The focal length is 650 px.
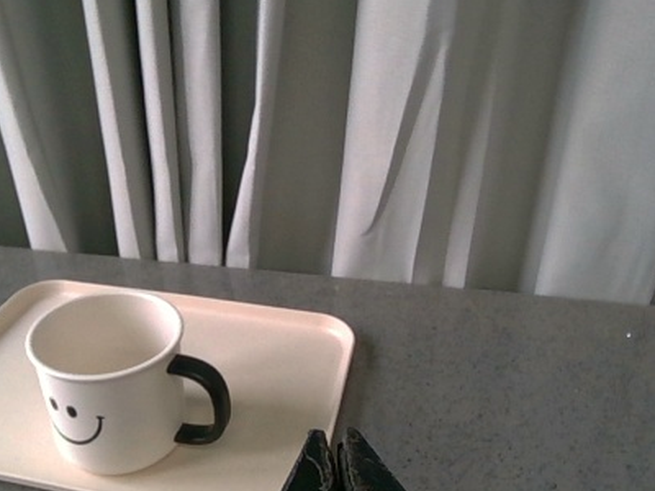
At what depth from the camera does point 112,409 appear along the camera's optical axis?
1.207ft

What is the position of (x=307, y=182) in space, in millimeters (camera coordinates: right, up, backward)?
(-20, 58, -620)

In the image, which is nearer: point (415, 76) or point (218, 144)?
point (415, 76)

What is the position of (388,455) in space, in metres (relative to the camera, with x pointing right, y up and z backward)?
(0.041, -0.142, -0.433)

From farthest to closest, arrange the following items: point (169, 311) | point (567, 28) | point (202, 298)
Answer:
point (202, 298), point (567, 28), point (169, 311)

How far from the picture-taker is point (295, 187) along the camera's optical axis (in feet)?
2.039

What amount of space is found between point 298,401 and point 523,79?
31.1 centimetres

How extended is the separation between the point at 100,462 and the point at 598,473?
1.057 ft

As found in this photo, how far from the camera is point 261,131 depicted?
56.4cm

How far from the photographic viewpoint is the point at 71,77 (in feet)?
2.006

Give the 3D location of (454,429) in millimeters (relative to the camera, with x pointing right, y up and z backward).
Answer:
(90, -131, -459)

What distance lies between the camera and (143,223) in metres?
0.650

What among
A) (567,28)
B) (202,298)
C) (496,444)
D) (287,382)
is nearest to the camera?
(496,444)

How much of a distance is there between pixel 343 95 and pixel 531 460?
330 millimetres

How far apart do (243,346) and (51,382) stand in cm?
19.4

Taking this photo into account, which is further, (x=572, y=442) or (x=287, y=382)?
(x=287, y=382)

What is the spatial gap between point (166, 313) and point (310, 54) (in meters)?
0.258

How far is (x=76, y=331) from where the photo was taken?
0.425 metres

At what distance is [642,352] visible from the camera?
551mm

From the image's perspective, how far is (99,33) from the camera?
544 millimetres

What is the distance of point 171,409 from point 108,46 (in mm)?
323

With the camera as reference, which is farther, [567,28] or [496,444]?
[567,28]

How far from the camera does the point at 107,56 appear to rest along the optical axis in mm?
555
